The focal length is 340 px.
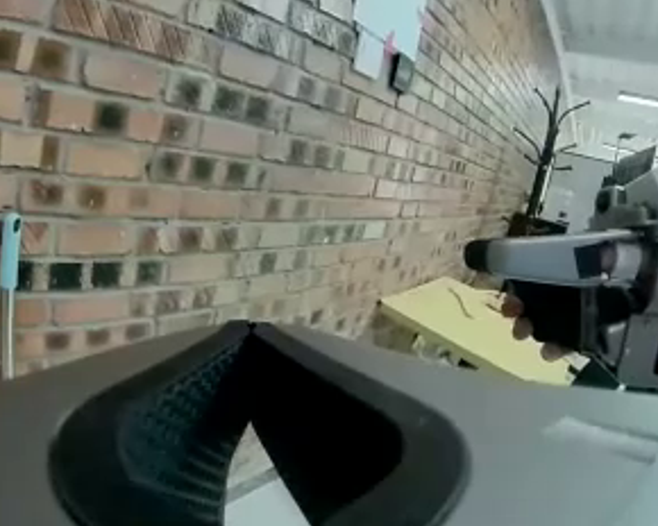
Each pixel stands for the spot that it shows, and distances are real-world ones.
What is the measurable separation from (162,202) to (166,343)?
451mm

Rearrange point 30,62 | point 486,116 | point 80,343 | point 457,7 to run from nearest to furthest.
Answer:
point 30,62 → point 80,343 → point 457,7 → point 486,116

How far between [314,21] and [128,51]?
364 mm

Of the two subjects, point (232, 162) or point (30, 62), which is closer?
point (30, 62)

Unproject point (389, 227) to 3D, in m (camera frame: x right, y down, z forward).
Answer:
(0.186, -0.104, 1.076)

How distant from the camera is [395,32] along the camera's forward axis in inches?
28.68

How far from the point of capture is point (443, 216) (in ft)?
4.637

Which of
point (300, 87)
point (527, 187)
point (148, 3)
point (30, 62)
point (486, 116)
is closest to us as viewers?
point (30, 62)

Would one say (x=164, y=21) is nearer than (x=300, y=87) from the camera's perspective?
Yes

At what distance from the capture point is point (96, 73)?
31.5 centimetres

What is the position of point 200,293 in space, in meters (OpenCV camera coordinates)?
(-0.235, 0.065, 0.623)

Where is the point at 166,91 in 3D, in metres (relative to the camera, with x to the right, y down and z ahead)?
(-0.224, -0.236, 0.400)

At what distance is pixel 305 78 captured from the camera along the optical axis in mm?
578

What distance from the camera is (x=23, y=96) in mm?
264

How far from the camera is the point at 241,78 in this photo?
1.574ft

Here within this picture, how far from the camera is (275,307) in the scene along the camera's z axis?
0.814m

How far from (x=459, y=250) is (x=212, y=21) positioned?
1.645 metres

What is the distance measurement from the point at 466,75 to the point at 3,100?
1348mm

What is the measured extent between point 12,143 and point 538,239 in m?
0.530

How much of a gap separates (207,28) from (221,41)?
0.032m

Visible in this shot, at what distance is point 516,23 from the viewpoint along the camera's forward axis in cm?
144.4

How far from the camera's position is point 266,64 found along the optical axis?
0.502 meters

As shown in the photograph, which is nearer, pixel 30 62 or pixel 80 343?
pixel 30 62
